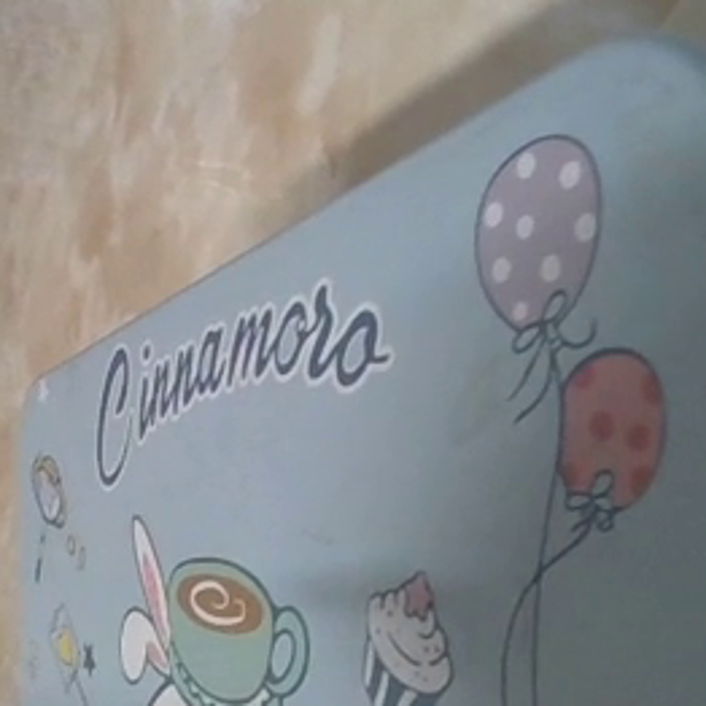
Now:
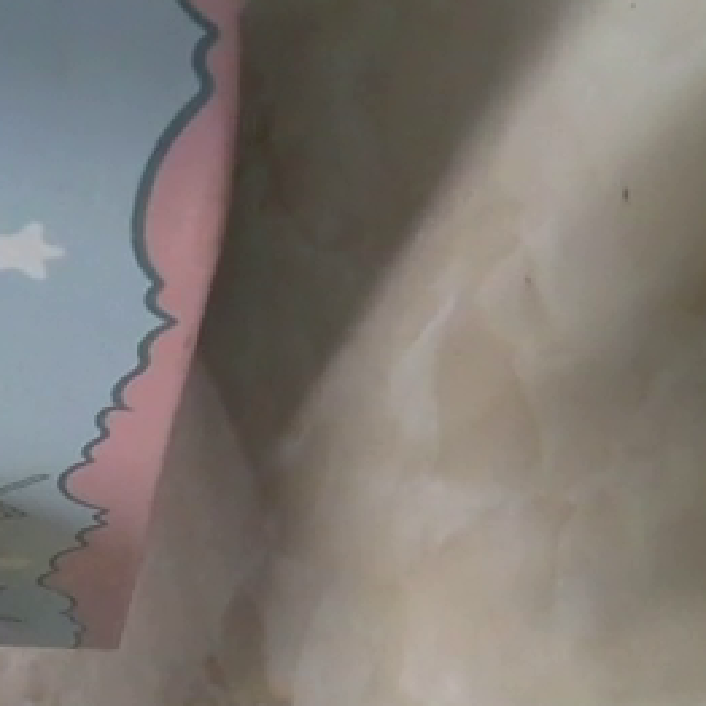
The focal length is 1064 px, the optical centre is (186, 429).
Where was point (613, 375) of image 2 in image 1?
out of view
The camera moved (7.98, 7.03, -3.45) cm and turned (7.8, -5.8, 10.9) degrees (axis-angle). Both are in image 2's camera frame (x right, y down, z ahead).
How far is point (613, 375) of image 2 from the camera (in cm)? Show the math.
Match in image 1: out of view, so can't triangulate
Depth ~ 12.0 cm
